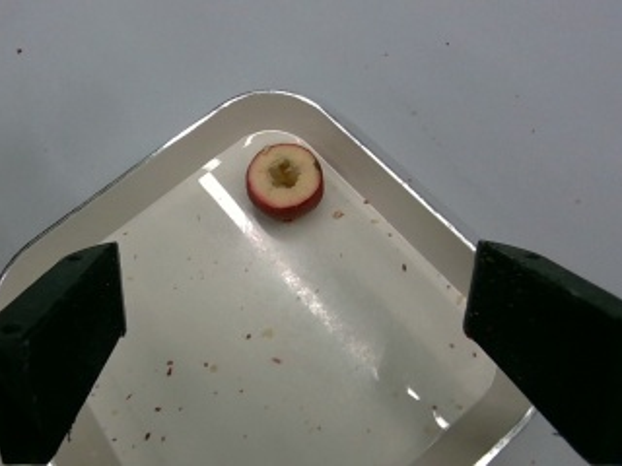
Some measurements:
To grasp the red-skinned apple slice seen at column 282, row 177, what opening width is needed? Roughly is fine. 3 cm
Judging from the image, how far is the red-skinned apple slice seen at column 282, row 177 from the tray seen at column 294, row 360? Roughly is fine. 7 cm
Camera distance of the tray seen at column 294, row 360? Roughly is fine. 15 cm
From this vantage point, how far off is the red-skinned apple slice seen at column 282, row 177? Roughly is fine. 16 cm
